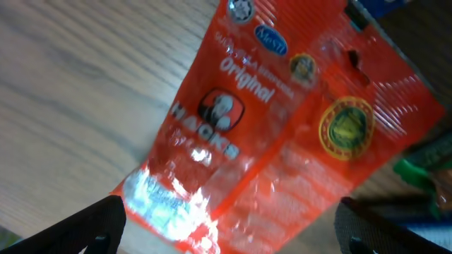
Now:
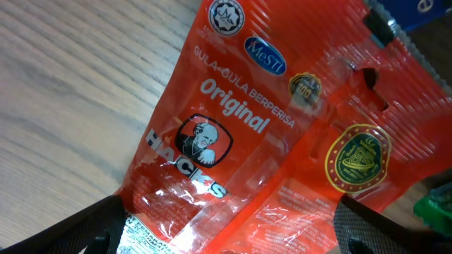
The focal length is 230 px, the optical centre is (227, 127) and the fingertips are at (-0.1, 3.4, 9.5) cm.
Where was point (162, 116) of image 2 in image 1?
[187, 90]
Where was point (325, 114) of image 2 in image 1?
[319, 88]
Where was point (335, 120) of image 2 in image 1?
[326, 93]
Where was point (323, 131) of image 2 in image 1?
[317, 102]
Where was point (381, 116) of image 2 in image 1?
[365, 91]
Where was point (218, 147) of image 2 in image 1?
[233, 114]
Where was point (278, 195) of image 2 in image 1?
[281, 156]
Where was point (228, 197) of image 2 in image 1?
[240, 157]
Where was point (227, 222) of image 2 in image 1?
[239, 179]
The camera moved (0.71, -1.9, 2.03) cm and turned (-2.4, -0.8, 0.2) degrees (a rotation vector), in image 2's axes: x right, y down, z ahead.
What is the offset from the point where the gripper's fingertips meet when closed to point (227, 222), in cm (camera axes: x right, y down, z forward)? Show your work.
Match in image 1: (239, 179)
Lens distortion: small
With the camera's turn undone = (239, 179) rotated by (2.4, 0.8, -0.2) degrees = (242, 169)
Disparity in y = 169 - 222 = -53 px
Pixels from centre = 169 - 127 = 42 px
Depth = (focal length × move down - pixels from centre × move ahead) / disparity = (230 × (-1.9) - 42 × 2.03) / (-53) = (-437 - 85.26) / (-53) = -522.26 / (-53) = 9.9 cm
Right of the camera = (x - centre x) × depth / focal length = (227 - 227) × 9.9 / 230 = 0.0 cm
Down from the camera = (y - centre y) × depth / focal length = (222 - 127) × 9.9 / 230 = 4.1 cm
From the fingertips = (right, down, depth) - fingertips = (0.0, 4.1, 9.9) - (-0.1, 3.4, 9.5) = (0.1, 0.7, 0.4) cm
If I closed now, would that point be between the fingertips? yes
